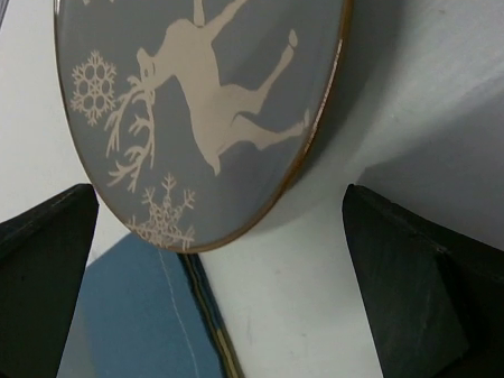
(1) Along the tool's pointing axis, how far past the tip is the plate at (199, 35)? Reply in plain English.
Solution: About 0.076 meters.
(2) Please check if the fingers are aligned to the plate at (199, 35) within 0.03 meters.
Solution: Yes
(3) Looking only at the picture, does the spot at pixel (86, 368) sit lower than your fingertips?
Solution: Yes.
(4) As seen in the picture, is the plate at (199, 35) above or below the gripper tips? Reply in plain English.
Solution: In the picture, the plate at (199, 35) is above the gripper tips.
